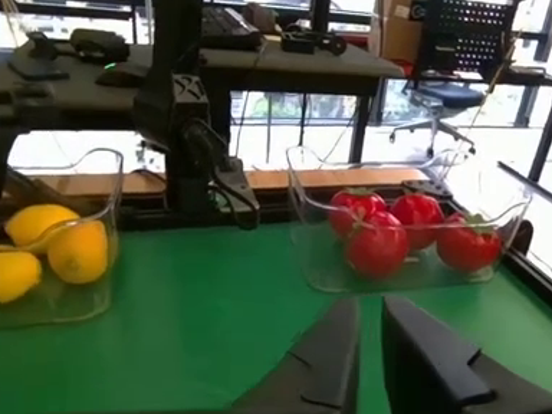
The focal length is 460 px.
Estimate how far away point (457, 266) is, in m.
0.53
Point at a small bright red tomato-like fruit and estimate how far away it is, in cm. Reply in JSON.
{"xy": [375, 242], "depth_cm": 48.6}
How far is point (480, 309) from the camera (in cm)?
49.5
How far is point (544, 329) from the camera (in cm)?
47.7
